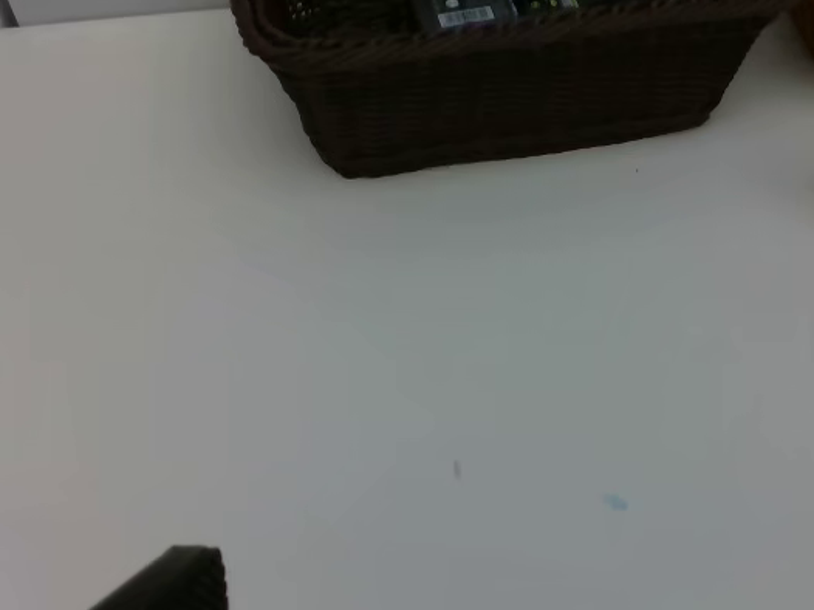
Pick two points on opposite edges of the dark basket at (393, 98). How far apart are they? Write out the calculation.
Physical span ~ 25.4 cm
Edges: (274, 71), (734, 71)
Span in the image = 734 - 274 = 460 px
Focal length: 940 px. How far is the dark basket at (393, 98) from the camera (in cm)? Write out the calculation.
Distance = focal length * physical span / span in the image = 940 * 25.4 / 460 = 51.9 cm
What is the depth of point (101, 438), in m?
0.433
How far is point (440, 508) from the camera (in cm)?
41.9
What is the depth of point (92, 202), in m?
0.521
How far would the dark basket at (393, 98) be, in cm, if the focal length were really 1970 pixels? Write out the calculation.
Distance = focal length * physical span / span in the image = 1970 * 25.4 / 460 = 108.8 cm
